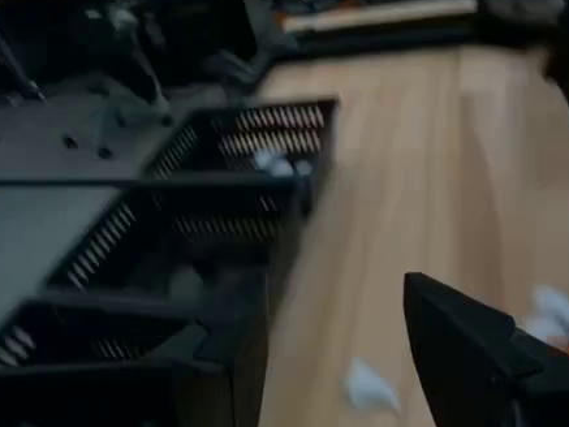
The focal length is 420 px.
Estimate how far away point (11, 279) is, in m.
1.70
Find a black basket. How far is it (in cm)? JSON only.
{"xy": [185, 240], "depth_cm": 35.0}
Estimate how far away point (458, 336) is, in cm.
7.7
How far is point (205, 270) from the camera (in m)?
0.32
